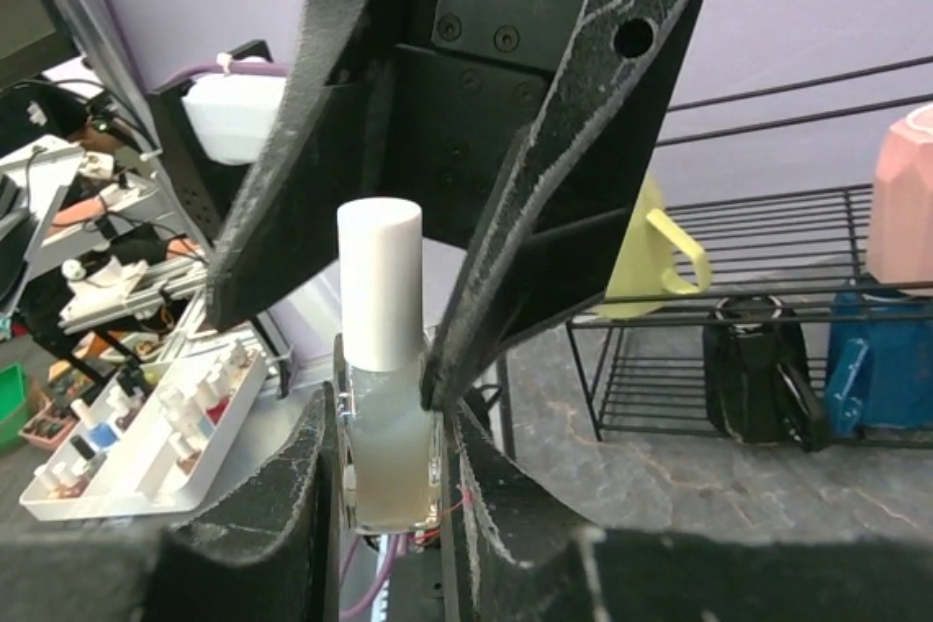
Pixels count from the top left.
[request] Please compute the straight-line distance between the white cap at pixel column 378, row 229 and the bottle at pixel column 102, row 434. In m, please.
[reply] 0.891 m
[request] To grasp the white cap at pixel column 378, row 229, what opening width is needed, in m?
[reply] 0.015 m
[request] Whats the length of the white cap at pixel column 378, row 229
In m, please.
[reply] 0.033 m
